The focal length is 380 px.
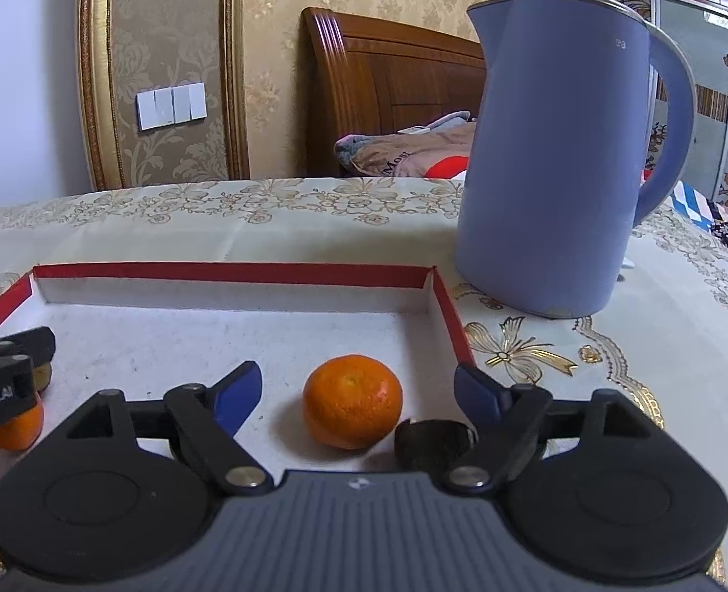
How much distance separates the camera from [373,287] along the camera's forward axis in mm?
247

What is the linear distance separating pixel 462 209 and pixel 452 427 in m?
0.209

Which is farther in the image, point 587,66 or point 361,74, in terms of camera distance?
point 361,74

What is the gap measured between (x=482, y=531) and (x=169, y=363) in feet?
0.693

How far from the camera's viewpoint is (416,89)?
49.05 inches

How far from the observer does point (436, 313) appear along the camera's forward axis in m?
0.232

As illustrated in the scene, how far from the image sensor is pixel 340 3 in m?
0.981

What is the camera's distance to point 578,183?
21.8 cm

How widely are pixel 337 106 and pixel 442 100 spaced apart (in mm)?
587

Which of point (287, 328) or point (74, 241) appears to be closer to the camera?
point (287, 328)

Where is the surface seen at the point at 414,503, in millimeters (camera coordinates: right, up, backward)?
(8, -33, -53)

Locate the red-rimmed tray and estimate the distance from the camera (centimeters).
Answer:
(236,274), 24.2 centimeters

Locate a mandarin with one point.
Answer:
[352, 401]

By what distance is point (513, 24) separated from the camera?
0.638 ft

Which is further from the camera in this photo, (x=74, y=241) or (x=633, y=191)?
(x=74, y=241)

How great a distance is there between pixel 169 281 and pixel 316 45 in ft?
3.264

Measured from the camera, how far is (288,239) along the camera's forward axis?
0.352 meters

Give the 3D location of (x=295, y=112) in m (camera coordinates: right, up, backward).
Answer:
(-0.209, 0.560, -1.056)

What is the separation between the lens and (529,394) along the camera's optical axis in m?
0.090
